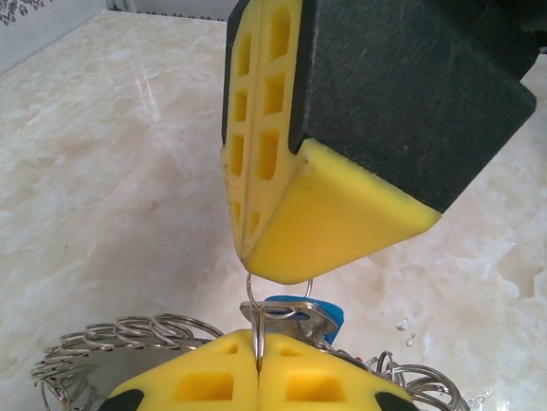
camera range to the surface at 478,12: 7.6 centimetres.
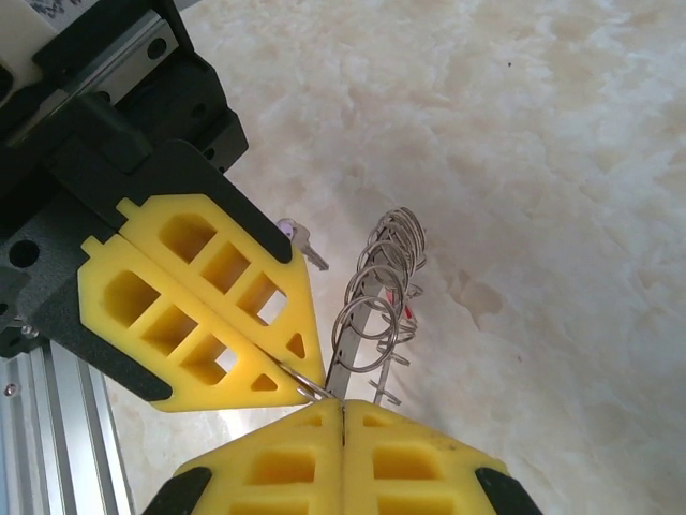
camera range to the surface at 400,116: 38.1 centimetres.
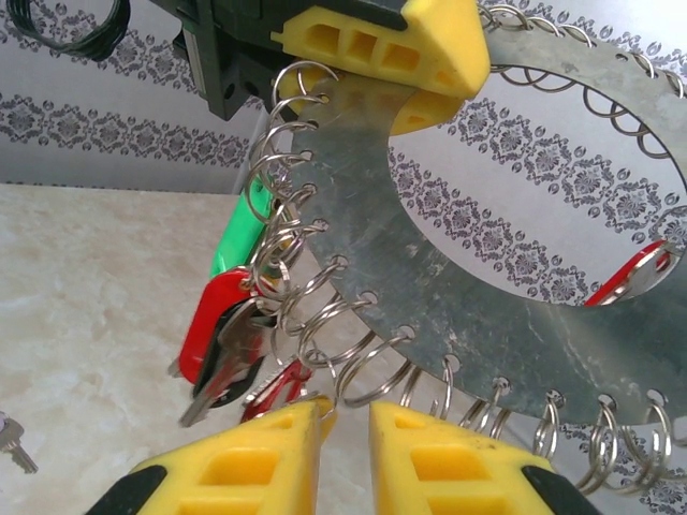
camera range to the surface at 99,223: 59.1 centimetres.
